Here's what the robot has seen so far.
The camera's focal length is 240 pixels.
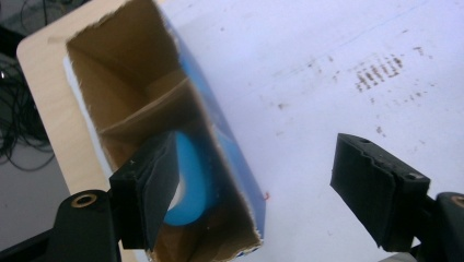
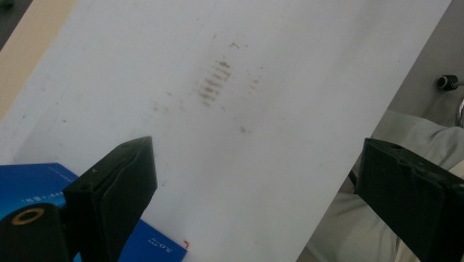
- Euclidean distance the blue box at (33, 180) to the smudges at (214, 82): 26.7 centimetres
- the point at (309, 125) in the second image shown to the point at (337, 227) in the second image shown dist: 23.8 centimetres
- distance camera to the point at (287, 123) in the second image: 34.8 centimetres
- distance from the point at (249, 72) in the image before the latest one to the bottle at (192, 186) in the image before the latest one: 23.2 centimetres
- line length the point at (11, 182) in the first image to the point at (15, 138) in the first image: 20.2 centimetres
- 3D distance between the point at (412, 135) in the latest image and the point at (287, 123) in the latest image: 27.4 centimetres
